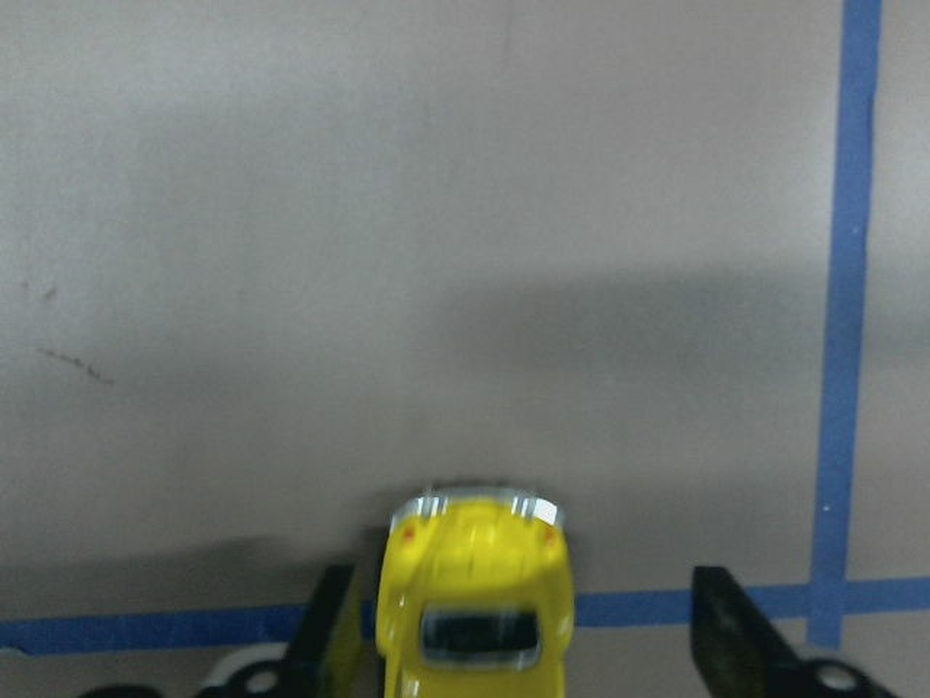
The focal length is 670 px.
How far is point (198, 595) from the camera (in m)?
0.179
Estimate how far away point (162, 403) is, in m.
0.171
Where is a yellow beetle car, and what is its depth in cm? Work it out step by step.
Position in the image: (475, 595)
Edge pixels: (378, 592), (573, 592)
Apparent size = 573 - 378 = 195 px
True size ~ 4.8 cm
Distance = focal length * true size / apparent size = 670 * 4.8 / 195 = 16.5 cm
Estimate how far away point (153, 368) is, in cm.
17.0
